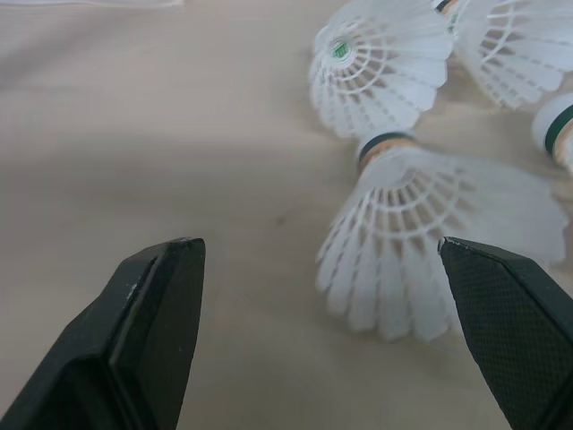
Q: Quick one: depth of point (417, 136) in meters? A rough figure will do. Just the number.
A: 0.17
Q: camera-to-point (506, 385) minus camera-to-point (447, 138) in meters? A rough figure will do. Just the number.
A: -0.10
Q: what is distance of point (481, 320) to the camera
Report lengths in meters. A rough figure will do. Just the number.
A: 0.08
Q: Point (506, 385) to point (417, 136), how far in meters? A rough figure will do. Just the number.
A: 0.13
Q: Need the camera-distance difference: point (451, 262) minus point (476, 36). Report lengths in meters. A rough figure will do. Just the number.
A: -0.08
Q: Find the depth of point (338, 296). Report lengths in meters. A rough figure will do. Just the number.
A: 0.12
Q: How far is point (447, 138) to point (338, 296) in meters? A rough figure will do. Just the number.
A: 0.10
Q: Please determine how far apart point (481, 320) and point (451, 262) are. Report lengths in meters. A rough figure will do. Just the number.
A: 0.02
